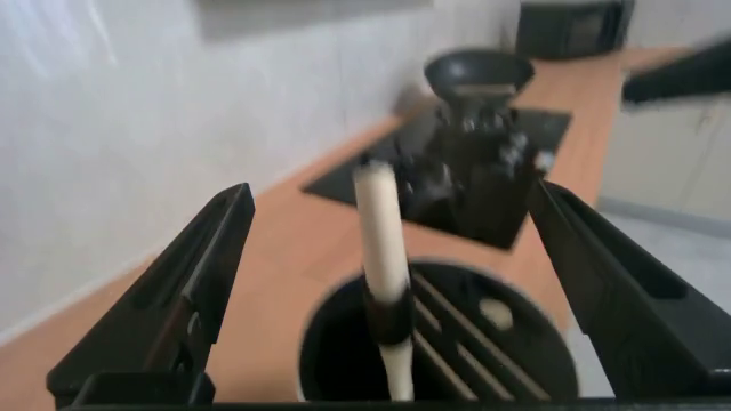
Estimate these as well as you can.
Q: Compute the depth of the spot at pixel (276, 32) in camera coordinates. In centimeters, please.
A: 76.3
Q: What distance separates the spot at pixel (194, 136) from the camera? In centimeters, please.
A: 66.2
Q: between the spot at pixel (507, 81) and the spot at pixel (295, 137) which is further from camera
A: spot at pixel (507, 81)
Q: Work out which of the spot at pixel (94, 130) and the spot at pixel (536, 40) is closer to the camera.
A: spot at pixel (94, 130)
